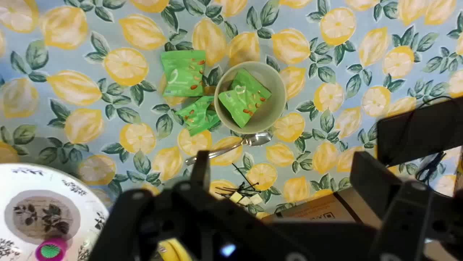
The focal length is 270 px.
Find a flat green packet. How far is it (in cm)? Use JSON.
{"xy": [182, 74], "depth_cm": 52.5}
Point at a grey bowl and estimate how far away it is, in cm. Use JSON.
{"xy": [277, 105], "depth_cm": 55.7}
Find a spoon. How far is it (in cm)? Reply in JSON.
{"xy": [226, 147], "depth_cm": 62.0}
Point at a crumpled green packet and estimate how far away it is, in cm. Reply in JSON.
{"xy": [199, 115], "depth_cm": 54.9}
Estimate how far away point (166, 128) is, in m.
0.58
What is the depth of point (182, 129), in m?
0.59
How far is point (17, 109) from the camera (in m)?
0.52
